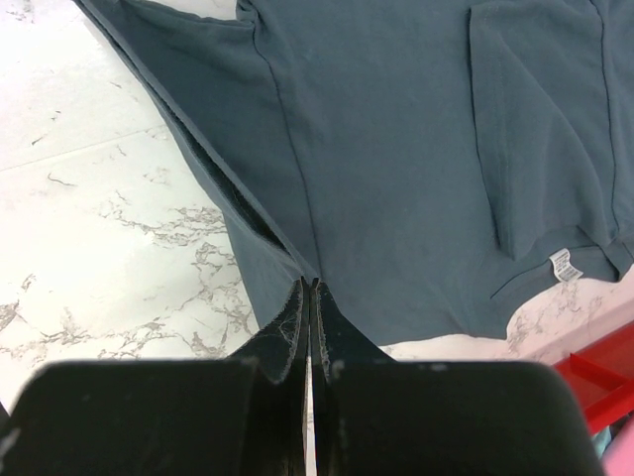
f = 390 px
Operator: Is it the case that pixel 291,125 lies farther from the camera than pixel 144,16? Yes or no?
Robot: Yes
Operator: Range to pixel 242,263? A rough figure will do.
Robot: 0.25 m
Operator: Estimate the camera's range to pixel 328,237. A rough figure will do.
Robot: 0.27 m
Operator: Estimate the distance between the camera and pixel 373,339. A rough figure will do.
Robot: 0.30 m
